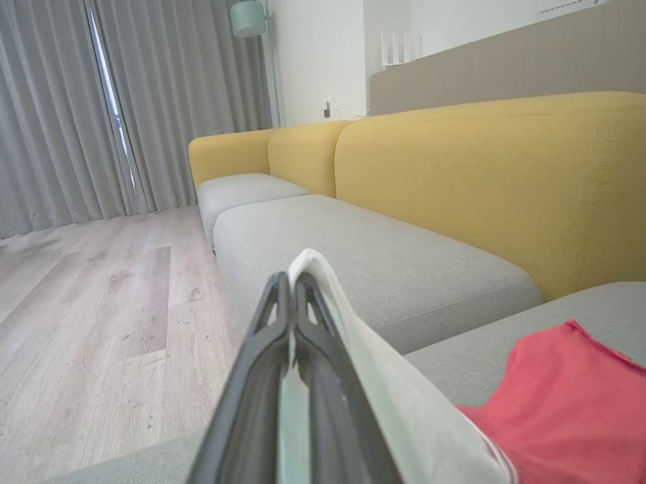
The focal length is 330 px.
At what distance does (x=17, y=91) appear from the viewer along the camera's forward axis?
8.292 ft

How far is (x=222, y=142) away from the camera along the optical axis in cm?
249.8

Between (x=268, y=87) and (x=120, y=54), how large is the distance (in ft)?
4.512

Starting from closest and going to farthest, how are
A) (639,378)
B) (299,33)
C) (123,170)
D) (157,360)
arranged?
(639,378), (157,360), (299,33), (123,170)

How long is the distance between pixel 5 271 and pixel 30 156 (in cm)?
143.6

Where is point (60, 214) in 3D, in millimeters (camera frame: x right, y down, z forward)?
(-2528, -277, 2897)

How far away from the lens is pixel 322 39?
83.79 inches

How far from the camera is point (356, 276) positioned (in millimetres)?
673

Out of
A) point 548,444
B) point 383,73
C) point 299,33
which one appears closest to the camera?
point 548,444

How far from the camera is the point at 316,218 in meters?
1.090

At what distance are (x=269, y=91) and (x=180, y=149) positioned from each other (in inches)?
42.38

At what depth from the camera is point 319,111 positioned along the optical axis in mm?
2366

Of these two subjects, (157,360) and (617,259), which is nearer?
(617,259)

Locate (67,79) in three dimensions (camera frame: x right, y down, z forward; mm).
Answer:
(-2232, -1437, 2655)

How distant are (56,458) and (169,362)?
36.6 centimetres

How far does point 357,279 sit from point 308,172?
51.22 inches

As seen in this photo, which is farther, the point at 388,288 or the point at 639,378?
the point at 388,288

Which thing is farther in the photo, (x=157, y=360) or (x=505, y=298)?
(x=157, y=360)

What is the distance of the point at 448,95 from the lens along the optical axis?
1309 mm

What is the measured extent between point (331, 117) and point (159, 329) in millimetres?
1699

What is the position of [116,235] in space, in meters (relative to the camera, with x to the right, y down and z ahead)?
(-1.624, -0.055, 2.432)

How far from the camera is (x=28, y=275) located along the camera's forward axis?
68.91 inches

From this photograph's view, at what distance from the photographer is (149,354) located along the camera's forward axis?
1.022m
